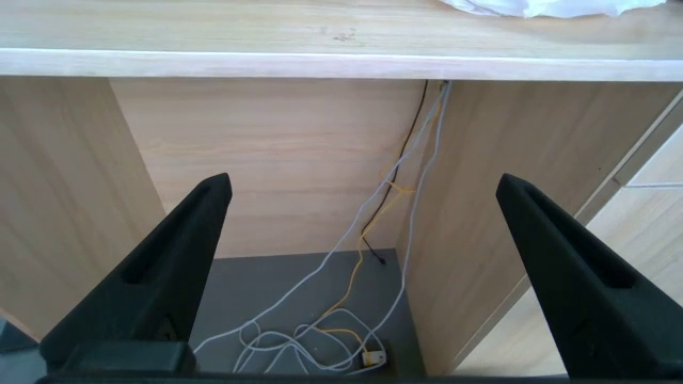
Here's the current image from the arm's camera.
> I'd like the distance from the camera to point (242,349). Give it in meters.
Roughly 1.022 m.
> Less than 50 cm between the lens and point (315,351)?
no
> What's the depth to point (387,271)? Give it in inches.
It's about 46.8 in away.
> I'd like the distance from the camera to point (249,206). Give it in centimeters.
103.1 cm, roughly.
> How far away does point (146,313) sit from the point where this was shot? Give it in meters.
I'd estimate 0.075 m.
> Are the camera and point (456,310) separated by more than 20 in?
yes
